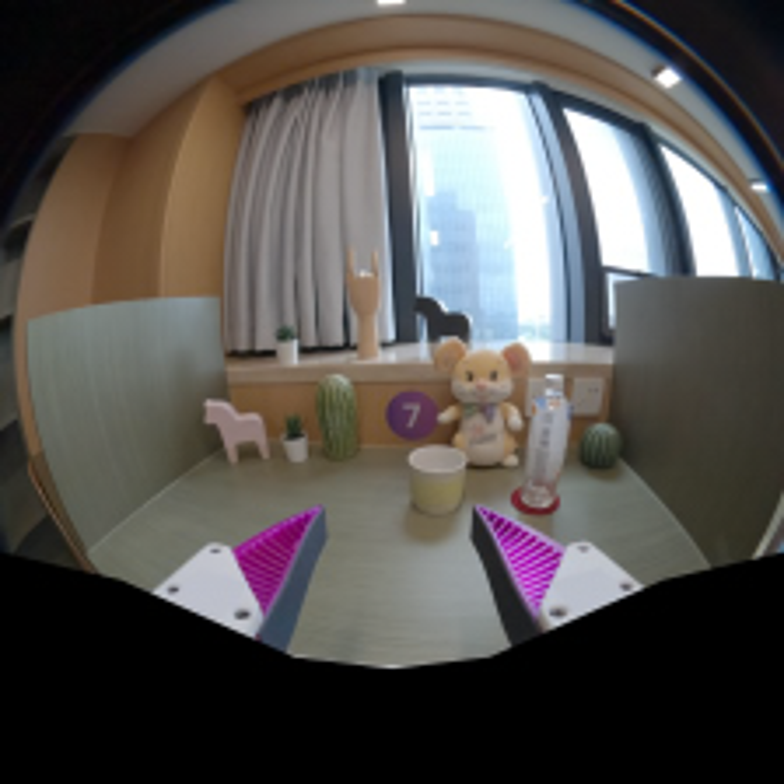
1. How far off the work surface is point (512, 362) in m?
0.212 meters
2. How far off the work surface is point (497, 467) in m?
0.000 meters
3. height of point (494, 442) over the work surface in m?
0.062 meters
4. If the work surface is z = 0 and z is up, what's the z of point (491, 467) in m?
0.000 meters
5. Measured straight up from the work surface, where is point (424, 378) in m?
0.168 meters
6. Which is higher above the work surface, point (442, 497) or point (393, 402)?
Point (393, 402)
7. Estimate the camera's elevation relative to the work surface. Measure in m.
0.306 meters
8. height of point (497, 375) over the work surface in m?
0.192 meters
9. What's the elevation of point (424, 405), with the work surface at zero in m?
0.105 meters
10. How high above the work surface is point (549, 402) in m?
0.183 meters
